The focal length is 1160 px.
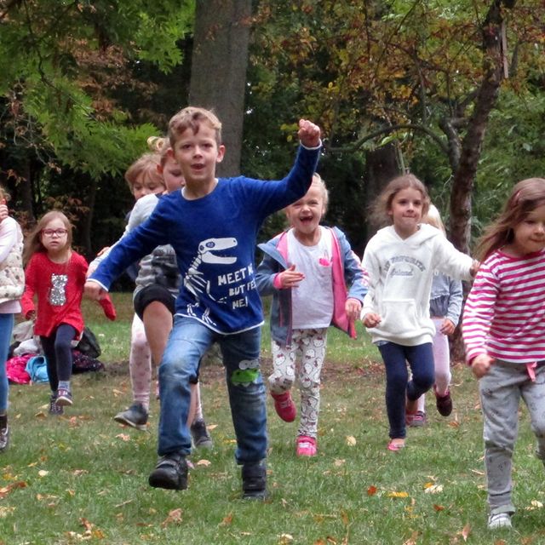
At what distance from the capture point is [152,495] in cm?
620

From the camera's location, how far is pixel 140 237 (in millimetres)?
5859

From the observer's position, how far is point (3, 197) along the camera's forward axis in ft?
27.1

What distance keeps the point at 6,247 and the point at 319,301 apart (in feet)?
7.17

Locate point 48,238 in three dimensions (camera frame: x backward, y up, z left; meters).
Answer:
(-10.55, 0.31, 2.04)

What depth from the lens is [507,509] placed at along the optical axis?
5434mm

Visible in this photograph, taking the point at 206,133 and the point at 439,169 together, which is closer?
the point at 206,133

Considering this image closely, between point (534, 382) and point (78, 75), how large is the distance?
768 centimetres

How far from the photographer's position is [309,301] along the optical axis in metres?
8.02

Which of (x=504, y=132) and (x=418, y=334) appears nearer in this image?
(x=418, y=334)

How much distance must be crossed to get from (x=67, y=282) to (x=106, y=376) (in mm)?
4181

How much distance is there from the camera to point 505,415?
5402mm

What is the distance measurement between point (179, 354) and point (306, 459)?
2428 millimetres

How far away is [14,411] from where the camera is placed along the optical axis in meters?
11.4

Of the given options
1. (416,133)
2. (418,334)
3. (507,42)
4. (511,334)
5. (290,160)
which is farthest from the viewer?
(290,160)

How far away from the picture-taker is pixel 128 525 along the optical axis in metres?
5.58

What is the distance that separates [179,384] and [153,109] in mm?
26381

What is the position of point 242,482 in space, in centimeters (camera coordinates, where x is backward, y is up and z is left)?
(-635, -115, 17)

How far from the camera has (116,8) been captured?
1112cm

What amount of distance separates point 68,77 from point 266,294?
5222 mm

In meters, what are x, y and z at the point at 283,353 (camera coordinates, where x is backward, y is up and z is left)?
(-8.00, -0.56, -0.08)

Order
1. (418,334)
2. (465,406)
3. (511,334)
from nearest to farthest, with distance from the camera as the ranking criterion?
(511,334) < (418,334) < (465,406)

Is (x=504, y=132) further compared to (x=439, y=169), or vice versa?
(x=439, y=169)
